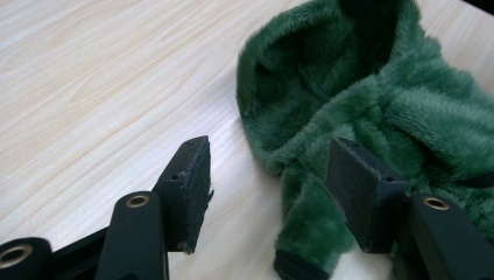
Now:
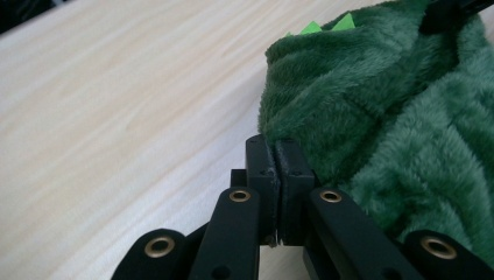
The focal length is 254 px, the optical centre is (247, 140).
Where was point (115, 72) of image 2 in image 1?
[59, 51]
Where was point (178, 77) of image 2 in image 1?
[121, 57]
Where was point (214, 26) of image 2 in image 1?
[155, 14]
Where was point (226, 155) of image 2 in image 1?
[163, 121]
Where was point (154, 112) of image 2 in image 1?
[97, 86]
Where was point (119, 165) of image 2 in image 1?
[64, 131]
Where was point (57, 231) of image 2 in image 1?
[2, 188]
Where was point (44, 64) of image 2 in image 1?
out of view
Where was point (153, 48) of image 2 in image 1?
[96, 31]
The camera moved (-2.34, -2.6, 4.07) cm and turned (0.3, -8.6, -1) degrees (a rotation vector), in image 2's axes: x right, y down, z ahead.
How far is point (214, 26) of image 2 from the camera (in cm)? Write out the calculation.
Match in image 1: (155, 14)
Lens distortion: small
Without the rotation = (155, 14) rotated by (-0.3, 8.6, 1) degrees = (198, 20)
Shift in x = 198 - 214 = -16 px
Pixels from centre = 198 - 247 = -49 px
Depth = (focal length * move right - pixels from centre * move ahead) / shift = (254 * (-2.34) - (-49) * 4.07) / (-16) = (-594.36 - (-199.43)) / (-16) = -394.93 / (-16) = 24.7 cm
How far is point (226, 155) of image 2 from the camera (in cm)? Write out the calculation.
Match in image 1: (163, 121)
Lens distortion: small
Without the rotation = (163, 121) rotated by (-0.3, 8.6, 1) degrees = (204, 122)
Shift in y = 122 - 155 = -33 px
Pixels from centre = 122 - 140 = -18 px
Depth = (focal length * move down - pixels from centre * move ahead) / shift = (254 * (-2.6) - (-18) * 4.07) / (-33) = (-660.4 - (-73.26)) / (-33) = -587.14 / (-33) = 17.8 cm
